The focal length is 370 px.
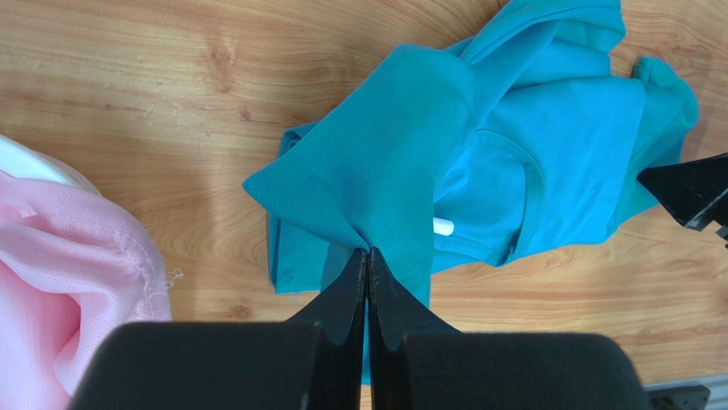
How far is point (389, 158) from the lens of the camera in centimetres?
15.6

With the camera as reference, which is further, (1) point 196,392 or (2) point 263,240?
(2) point 263,240

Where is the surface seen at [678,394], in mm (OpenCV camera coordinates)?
(401, 240, 473)

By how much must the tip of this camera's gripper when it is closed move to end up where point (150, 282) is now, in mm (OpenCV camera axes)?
(-93, 13, 7)

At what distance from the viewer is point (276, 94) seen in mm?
242

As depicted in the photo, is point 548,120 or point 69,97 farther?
point 548,120

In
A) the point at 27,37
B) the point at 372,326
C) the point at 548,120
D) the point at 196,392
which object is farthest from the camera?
the point at 548,120

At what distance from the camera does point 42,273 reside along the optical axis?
12.8 centimetres

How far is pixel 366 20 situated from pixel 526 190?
0.604 feet

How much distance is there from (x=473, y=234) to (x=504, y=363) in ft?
0.93

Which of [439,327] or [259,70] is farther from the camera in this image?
[259,70]

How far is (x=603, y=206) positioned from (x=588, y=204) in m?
0.02

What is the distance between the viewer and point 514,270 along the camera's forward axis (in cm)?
34.5

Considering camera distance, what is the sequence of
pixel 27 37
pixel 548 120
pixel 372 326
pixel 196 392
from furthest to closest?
pixel 548 120 > pixel 27 37 > pixel 372 326 > pixel 196 392

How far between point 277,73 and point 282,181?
120 millimetres

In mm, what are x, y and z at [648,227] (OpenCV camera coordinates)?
(298, 20, 389)

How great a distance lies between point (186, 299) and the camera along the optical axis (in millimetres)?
257

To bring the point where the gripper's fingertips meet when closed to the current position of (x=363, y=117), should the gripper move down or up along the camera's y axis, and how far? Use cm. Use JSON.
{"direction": "up", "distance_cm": 5.9}

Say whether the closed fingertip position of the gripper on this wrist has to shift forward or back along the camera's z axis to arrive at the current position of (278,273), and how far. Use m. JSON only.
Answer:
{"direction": "forward", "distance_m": 0.115}

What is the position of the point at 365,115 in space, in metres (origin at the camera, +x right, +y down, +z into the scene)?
(-0.002, -0.041, 0.164)

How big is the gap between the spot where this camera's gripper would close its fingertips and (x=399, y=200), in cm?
2.6

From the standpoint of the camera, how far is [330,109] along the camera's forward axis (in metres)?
0.26

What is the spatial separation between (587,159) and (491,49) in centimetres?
14.3

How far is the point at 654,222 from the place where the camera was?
39.0 centimetres

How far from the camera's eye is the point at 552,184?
12.37 inches

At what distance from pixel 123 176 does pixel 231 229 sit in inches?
2.83

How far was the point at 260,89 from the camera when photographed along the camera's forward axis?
238 mm
